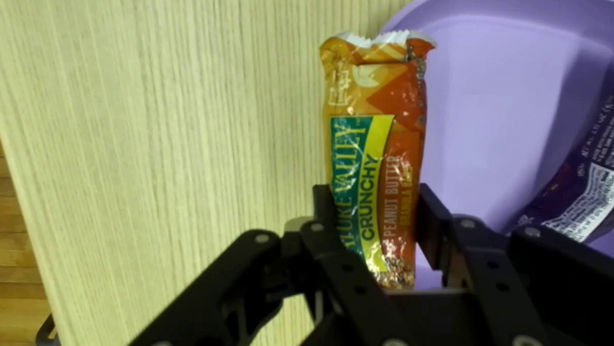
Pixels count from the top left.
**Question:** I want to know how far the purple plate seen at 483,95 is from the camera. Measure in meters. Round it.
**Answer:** In this image, the depth of the purple plate seen at 483,95 is roughly 0.21 metres.

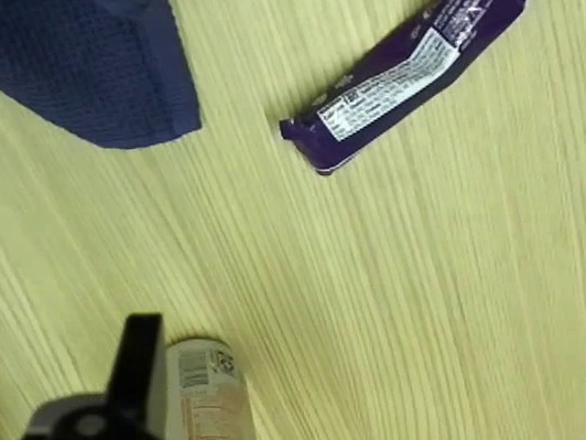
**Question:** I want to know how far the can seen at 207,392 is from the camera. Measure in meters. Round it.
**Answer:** In this image, the depth of the can seen at 207,392 is roughly 0.43 metres.

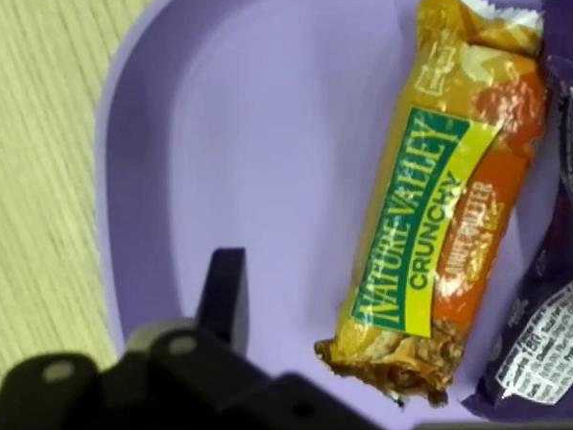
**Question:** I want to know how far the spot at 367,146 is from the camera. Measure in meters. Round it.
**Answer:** In this image, the depth of the spot at 367,146 is roughly 0.22 metres.

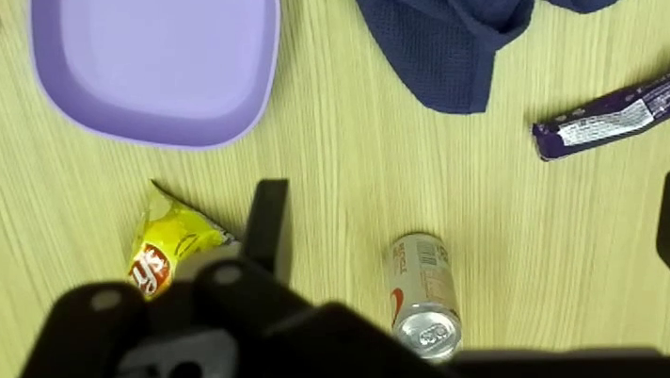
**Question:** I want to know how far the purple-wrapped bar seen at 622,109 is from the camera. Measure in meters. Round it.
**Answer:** In this image, the depth of the purple-wrapped bar seen at 622,109 is roughly 0.55 metres.

